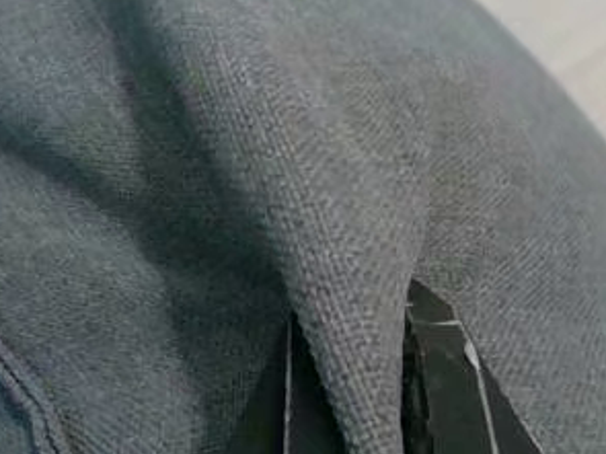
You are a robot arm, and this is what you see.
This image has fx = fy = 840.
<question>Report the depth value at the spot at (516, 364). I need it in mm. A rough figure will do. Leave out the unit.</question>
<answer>117</answer>
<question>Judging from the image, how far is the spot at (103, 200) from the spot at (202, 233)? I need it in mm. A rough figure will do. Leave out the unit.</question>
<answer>21</answer>
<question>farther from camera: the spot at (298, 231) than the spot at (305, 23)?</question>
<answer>No.</answer>
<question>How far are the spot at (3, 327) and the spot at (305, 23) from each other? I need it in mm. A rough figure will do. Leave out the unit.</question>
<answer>67</answer>
